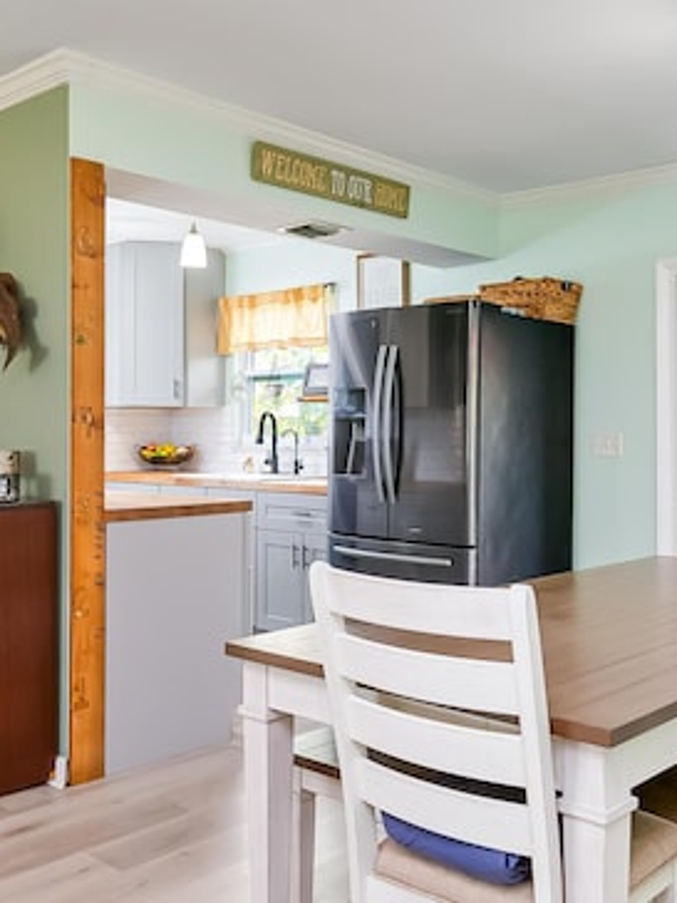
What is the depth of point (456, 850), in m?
1.47
